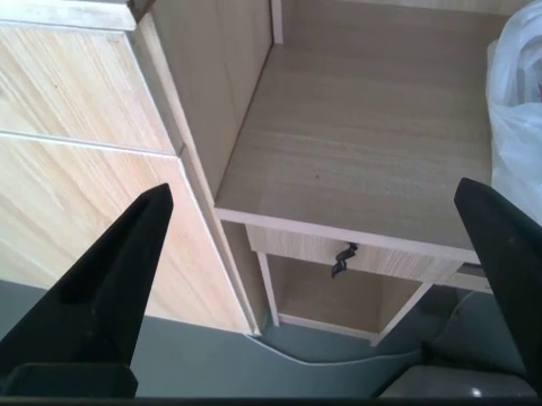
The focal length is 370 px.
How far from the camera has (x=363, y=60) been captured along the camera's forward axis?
1.962 feet

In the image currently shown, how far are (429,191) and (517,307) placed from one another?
1.274 feet

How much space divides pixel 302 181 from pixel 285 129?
9.2 cm

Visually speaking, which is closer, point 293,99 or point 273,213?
point 273,213

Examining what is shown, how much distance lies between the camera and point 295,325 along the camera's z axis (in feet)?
3.557

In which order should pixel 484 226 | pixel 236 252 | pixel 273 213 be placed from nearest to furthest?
1. pixel 484 226
2. pixel 273 213
3. pixel 236 252

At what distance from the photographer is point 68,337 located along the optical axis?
0.248ft

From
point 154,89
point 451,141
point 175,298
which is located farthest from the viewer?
point 175,298

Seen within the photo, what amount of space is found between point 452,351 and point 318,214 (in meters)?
0.832

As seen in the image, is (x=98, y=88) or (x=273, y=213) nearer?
(x=98, y=88)

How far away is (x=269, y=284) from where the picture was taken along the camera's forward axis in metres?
0.769

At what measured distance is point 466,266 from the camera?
0.504m

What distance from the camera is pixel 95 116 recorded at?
1.103 ft

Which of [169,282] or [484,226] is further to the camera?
[169,282]

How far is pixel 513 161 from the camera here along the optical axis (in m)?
0.411

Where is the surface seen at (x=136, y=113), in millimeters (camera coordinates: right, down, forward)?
(-114, -76, 321)

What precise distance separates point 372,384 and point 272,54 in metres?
0.871

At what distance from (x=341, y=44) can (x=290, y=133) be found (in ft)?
0.718

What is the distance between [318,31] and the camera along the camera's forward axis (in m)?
0.646

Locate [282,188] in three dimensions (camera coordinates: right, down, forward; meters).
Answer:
(0.017, -0.016, 0.467)

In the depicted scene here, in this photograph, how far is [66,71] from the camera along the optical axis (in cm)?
29.6

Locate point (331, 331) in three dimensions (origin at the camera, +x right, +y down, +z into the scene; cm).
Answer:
(17.6, 36.9, 105.0)

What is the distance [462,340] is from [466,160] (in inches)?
30.04
